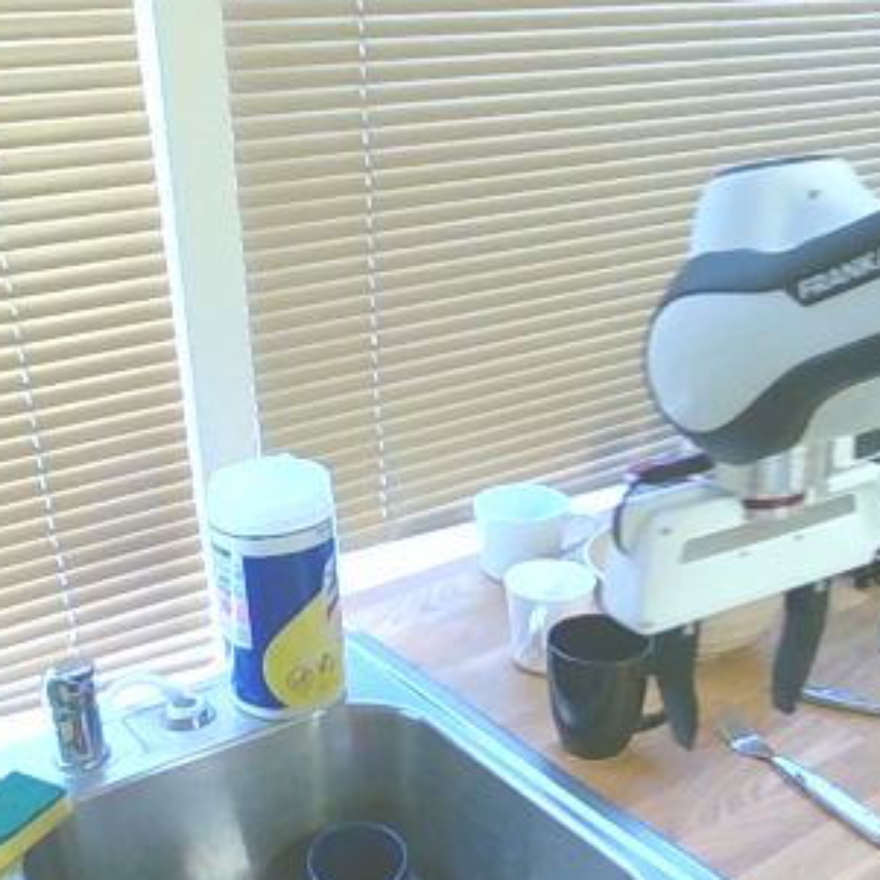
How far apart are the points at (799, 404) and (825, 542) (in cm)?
24.4
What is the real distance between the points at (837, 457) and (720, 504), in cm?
7.2
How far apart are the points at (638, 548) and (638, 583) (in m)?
0.02
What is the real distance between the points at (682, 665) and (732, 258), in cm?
27.6
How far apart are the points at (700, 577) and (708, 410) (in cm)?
17.4
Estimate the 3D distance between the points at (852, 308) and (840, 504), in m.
0.28
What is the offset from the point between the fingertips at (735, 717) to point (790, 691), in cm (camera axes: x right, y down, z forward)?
3.8, -1.6, 0.5
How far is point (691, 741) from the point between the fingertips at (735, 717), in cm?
4.7
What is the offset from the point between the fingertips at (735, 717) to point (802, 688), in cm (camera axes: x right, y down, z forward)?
4.5, -1.9, 0.2
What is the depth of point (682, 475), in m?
0.66
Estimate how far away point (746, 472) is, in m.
0.65
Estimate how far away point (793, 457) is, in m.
0.64
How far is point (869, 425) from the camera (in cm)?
55.1
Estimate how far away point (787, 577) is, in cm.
70.5
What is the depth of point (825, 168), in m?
0.59
